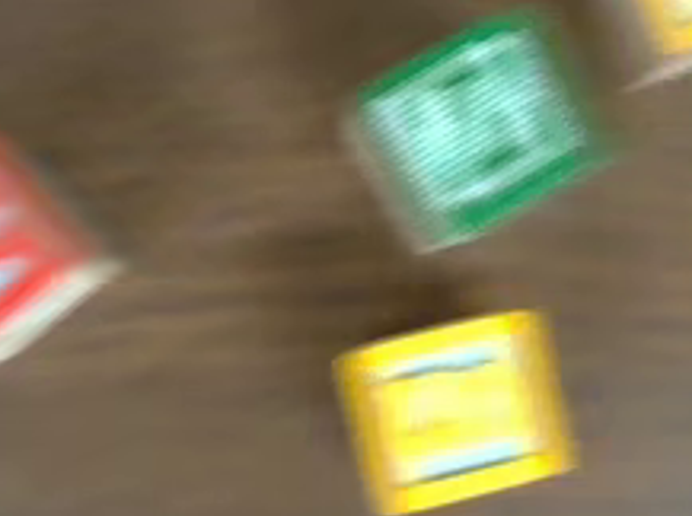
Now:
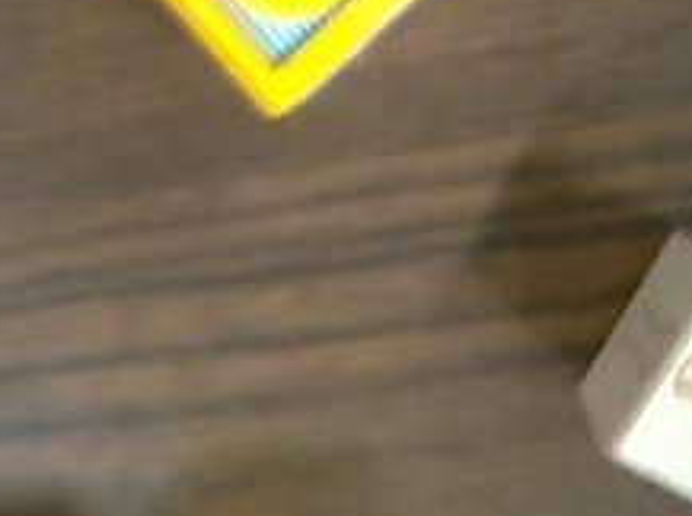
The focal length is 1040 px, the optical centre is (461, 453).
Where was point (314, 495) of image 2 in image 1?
out of view
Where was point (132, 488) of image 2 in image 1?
out of view
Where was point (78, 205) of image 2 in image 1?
out of view
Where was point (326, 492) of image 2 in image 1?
out of view
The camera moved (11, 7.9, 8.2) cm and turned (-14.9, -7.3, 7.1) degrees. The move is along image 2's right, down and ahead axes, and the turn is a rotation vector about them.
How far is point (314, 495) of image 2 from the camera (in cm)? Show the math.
Match in image 1: out of view, so can't triangulate
Estimated depth: about 18.1 cm
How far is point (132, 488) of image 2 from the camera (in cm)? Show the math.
Match in image 1: out of view, so can't triangulate
Estimated depth: about 18.0 cm
